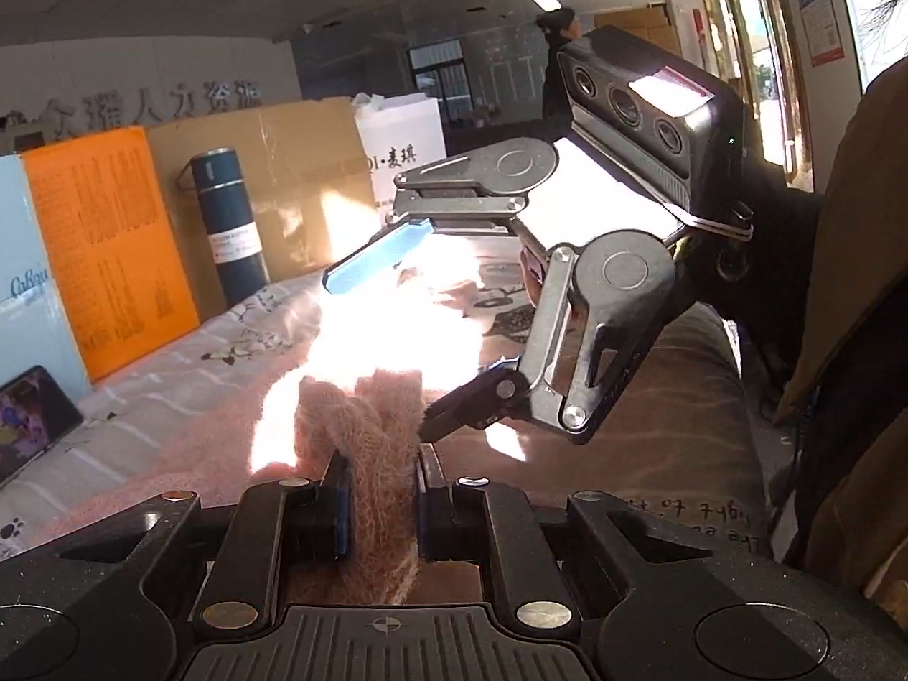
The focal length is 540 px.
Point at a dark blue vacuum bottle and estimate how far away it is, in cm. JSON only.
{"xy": [225, 207], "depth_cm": 61.8}
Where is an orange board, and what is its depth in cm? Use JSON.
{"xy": [118, 269], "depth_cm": 56.9}
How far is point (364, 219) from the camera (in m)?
0.903
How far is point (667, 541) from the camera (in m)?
0.076
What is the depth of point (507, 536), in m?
0.079
